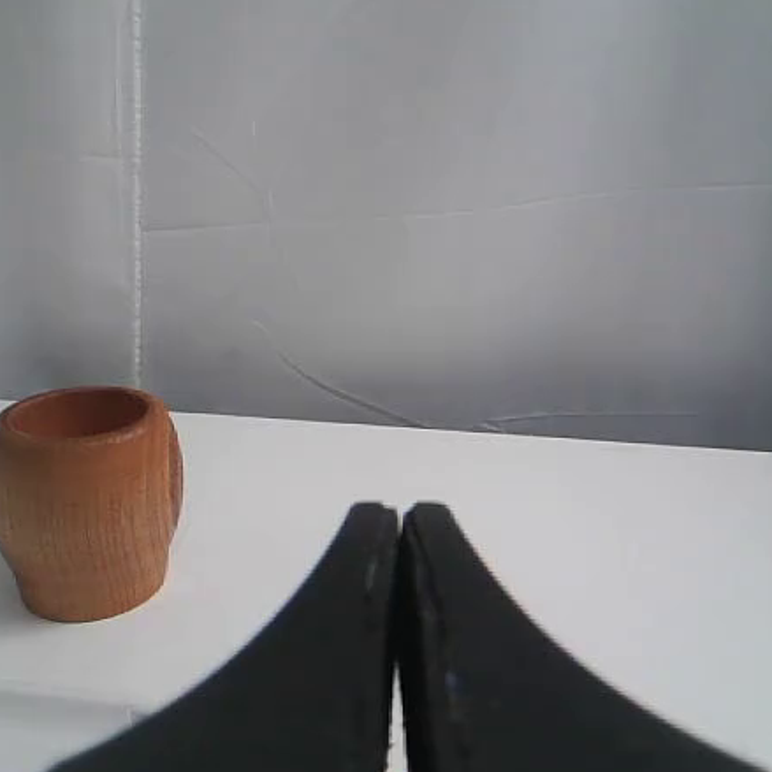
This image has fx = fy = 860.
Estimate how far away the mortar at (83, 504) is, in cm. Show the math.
Actual span ≈ 13.4 cm
Endpoints: (83, 387), (83, 621)
Apparent span = 621 − 387 = 234 px
Distance = focal length × actual span / apparent span = 860 × 13.4 / 234 = 49.2 cm
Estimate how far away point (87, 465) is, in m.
0.445
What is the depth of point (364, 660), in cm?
7.6
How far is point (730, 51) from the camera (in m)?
0.705
